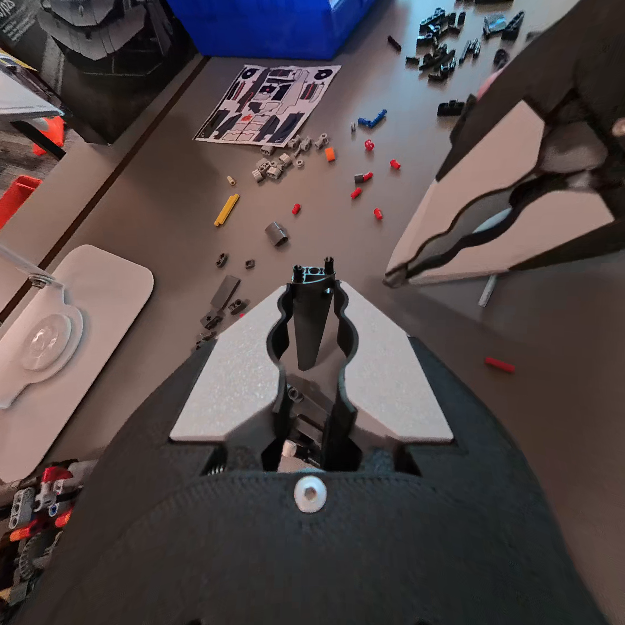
Tell me the distance from the viewpoint to the dark grey tapered Lego panel at (309, 324). Report lengths in cm. approximately 16.0 cm
At what distance from the camera does point (514, 425) appear in cm? approximately 15.6 cm
What's the camera's distance to the yellow axle at (226, 209) in cm? approximately 28.5 cm
How much deeper does the sticker sheet at (267, 104) sit in the image than the grey connector at (276, 233) in cm? approximately 9.3 cm
Estimate how far from the lens point (204, 53) is. Report lengths in cm. approximately 43.8 cm
In this image, which is closer: point (222, 410) or point (300, 323)? point (222, 410)
Guess how far point (351, 110) is from the lens. Report lengths in cm. approximately 29.7 cm
Which has the larger distance to the camera, point (272, 408) or point (580, 530)? point (580, 530)
